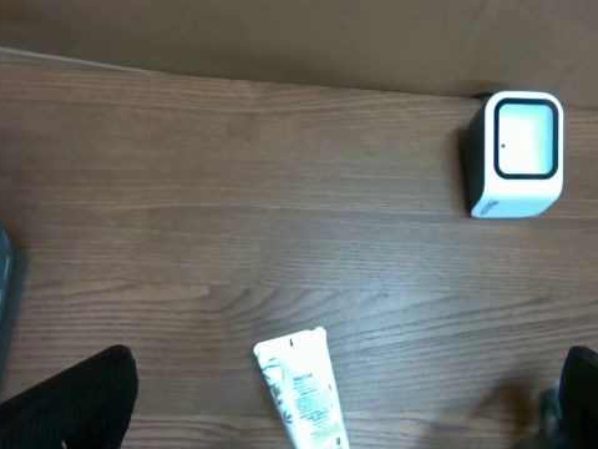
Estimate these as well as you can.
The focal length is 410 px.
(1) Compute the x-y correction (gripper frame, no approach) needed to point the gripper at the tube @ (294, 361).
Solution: Left: 5cm and down: 21cm.
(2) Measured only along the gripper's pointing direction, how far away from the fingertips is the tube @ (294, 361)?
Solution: 21cm.
